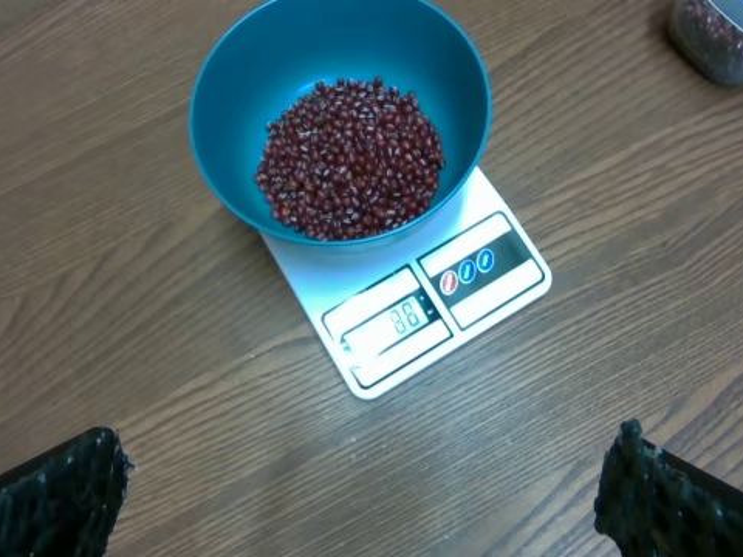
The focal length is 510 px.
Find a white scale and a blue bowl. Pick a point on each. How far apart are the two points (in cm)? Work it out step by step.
White scale: pixel (401, 300), depth ≈ 32.7 cm
Blue bowl: pixel (301, 44), depth ≈ 32.5 cm
Offset across the image ≈ 17.9 cm
Depth offset = 32.7 − 32.5 = 0.2 cm
Total distance = √(offset across the image² + depth offset²) = √(17.9² + 0.2²) = 17.9 cm
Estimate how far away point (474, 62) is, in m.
0.28
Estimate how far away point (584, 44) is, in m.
0.40
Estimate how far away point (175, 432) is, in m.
0.33
